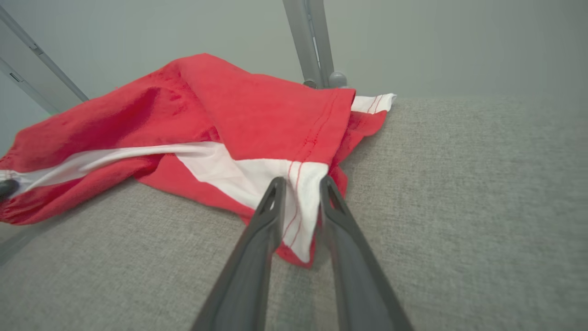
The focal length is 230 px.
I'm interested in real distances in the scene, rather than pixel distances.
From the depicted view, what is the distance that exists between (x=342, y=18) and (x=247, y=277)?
19.11 inches

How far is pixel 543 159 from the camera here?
120 millimetres

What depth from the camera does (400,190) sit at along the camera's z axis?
0.421 feet

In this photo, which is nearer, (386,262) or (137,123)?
(386,262)

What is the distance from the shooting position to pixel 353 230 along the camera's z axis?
72mm

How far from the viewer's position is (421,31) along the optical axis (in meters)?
0.394

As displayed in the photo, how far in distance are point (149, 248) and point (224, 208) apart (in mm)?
54

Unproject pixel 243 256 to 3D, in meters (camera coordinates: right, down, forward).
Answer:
(-0.014, 0.027, 0.066)

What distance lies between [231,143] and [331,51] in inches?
16.27

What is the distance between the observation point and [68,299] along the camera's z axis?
0.129 m

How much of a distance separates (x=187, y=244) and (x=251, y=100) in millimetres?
105

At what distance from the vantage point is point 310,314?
3.78 inches

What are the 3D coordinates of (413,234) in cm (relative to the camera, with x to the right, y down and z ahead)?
(5.9, 3.4, 10.9)

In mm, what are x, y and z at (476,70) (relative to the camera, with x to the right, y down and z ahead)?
(339, -173, 406)

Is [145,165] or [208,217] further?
[145,165]

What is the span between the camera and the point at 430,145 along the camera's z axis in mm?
147

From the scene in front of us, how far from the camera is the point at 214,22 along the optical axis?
492 millimetres

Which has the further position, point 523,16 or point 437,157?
point 523,16

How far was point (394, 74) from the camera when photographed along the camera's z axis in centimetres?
46.5

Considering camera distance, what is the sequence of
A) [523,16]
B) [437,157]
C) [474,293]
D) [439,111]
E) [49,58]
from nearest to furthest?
[474,293] → [437,157] → [439,111] → [523,16] → [49,58]

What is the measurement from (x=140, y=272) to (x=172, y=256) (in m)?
0.021

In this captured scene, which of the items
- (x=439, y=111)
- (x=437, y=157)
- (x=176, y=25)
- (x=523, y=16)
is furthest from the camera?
(x=176, y=25)

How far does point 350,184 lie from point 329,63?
428 millimetres
